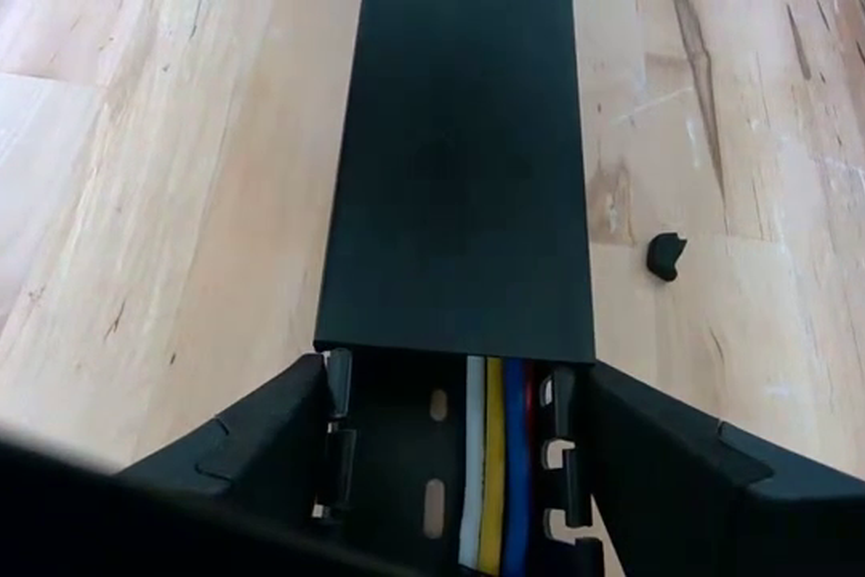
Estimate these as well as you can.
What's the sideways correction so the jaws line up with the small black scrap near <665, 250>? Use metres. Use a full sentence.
Relative to the jaws, the side-to-side position of the small black scrap near <665, 250> is 0.066m right.
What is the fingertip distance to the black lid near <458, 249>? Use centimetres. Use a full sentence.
Measured from the fingertips, the black lid near <458, 249> is 3.0cm away.
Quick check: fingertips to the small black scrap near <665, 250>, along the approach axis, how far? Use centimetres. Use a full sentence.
The small black scrap near <665, 250> lies ahead of the gripper tips, along the gripper axis, by 5.1cm.
